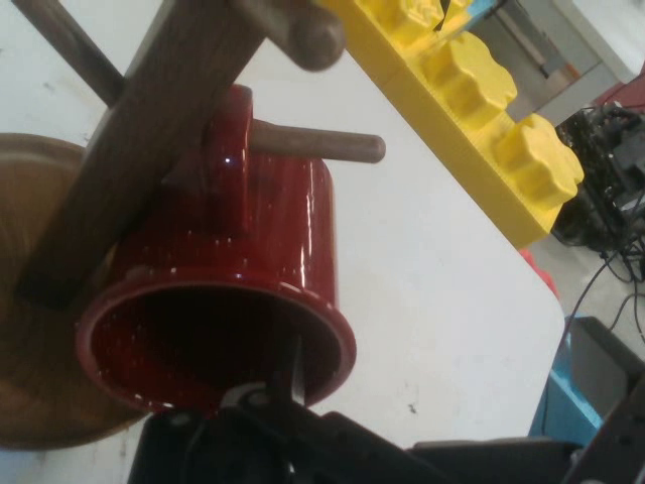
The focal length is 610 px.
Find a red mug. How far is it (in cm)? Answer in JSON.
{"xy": [225, 269], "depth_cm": 18.9}
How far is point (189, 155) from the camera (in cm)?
19.6
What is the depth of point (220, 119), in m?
0.184
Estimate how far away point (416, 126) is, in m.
0.832
